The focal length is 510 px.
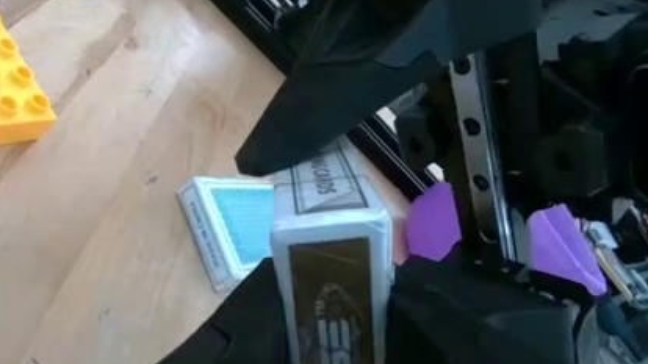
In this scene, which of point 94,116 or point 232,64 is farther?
point 232,64

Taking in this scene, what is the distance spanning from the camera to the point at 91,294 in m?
0.219

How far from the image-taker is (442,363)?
6.6 cm

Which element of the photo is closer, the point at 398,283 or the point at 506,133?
the point at 398,283

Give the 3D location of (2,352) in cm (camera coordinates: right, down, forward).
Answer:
(-12.0, 6.4, 17.7)

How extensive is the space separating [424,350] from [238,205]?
247 millimetres

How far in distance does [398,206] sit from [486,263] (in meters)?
0.392

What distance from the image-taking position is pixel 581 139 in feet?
0.489

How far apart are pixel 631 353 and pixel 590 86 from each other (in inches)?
163.66

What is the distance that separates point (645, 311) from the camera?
3578mm

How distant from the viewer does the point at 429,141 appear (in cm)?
18.0

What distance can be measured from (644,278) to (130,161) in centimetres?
436.5

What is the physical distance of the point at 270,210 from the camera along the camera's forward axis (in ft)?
1.089

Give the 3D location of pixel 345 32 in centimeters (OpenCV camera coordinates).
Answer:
(0.5, -3.8, 12.9)

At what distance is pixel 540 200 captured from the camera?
0.575 feet

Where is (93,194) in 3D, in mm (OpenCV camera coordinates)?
(-118, 6, 248)

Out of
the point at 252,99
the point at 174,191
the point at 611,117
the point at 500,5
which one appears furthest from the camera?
the point at 252,99

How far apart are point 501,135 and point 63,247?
18.8cm

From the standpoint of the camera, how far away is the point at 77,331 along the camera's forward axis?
0.205 m

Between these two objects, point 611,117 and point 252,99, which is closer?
point 611,117

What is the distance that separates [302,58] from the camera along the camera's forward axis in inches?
4.84

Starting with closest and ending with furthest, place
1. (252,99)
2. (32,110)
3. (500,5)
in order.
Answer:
(500,5) < (32,110) < (252,99)

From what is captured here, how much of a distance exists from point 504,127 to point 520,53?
2.4 centimetres
